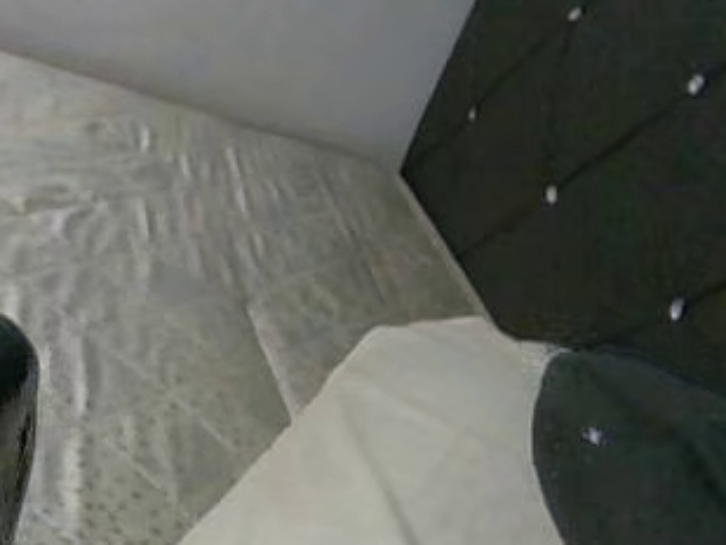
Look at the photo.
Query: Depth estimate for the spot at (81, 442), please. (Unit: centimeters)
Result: 65.6 cm
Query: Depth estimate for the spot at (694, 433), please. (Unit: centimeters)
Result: 8.1 cm
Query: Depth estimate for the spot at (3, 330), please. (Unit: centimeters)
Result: 9.1 cm
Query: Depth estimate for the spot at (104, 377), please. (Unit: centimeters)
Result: 73.1 cm
